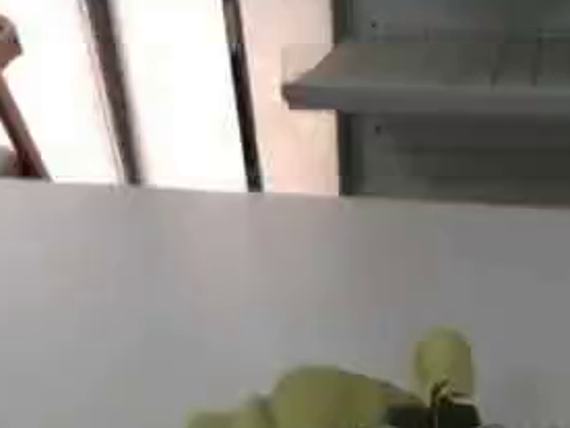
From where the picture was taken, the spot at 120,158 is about 1.95 metres away.
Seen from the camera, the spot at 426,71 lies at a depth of 1.03 metres.
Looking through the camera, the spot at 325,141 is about 1.63 metres away.
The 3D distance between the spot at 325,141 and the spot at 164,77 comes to 0.46 metres.
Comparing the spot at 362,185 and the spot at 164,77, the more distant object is the spot at 164,77.
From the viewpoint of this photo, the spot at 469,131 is 1.29 metres away.
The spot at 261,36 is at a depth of 1.62 metres.
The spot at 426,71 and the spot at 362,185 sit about 0.42 metres from each other.
